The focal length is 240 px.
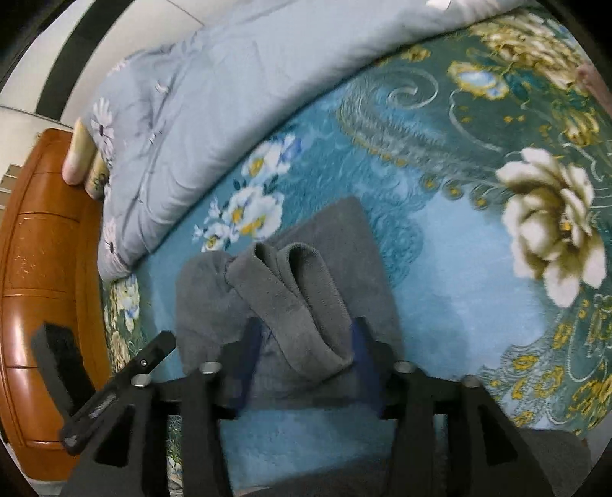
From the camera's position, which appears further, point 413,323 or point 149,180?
point 149,180

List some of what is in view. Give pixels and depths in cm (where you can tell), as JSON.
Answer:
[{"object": "rumpled grey quilt", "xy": [199, 126], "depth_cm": 34.1}, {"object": "wooden headboard", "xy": [42, 268]}]

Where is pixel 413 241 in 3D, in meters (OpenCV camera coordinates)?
(0.095, -0.018, 0.188)

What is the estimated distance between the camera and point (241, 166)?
0.321 m

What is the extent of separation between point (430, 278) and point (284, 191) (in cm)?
19.0

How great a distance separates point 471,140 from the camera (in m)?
0.164

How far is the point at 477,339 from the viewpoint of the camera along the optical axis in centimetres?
14.7

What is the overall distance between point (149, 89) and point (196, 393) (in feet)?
2.837

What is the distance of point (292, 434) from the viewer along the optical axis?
220mm

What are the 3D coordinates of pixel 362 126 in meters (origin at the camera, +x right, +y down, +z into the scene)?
(0.066, -0.154, 0.229)

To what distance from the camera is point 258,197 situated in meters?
0.295

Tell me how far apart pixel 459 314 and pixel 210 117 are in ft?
1.468

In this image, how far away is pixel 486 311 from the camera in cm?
14.7

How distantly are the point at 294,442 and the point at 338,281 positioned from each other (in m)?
0.201

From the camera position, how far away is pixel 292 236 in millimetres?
236

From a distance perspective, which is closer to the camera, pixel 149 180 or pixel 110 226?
pixel 149 180

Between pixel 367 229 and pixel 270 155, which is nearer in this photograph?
pixel 367 229

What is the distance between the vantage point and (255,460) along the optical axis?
240 millimetres
